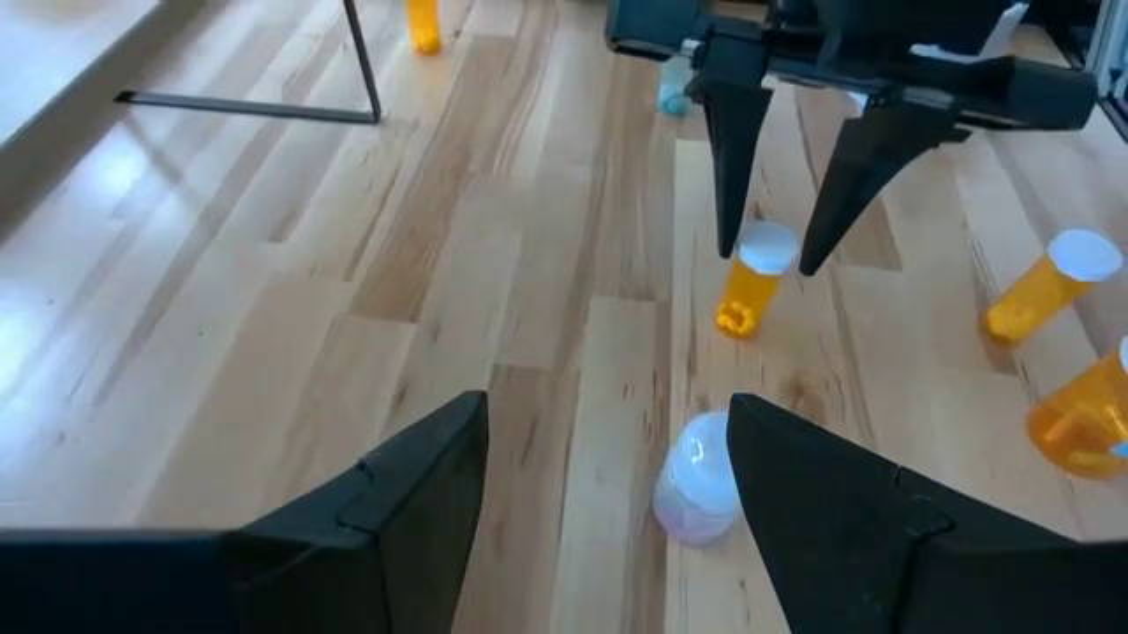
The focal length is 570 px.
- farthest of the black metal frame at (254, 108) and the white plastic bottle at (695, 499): The black metal frame
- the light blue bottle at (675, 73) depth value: 39.4 centimeters
